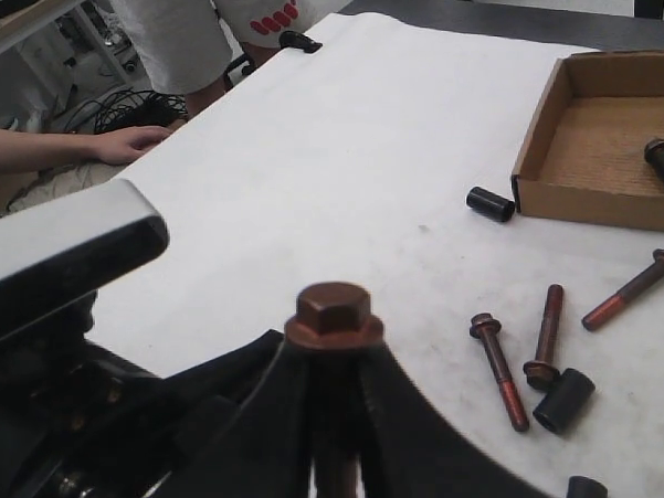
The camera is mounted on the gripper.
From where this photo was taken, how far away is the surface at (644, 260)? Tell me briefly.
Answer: I'd say 0.354 meters.
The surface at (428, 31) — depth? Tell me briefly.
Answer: About 0.656 meters from the camera.
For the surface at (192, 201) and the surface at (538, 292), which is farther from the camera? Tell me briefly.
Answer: The surface at (192, 201), I'd say.
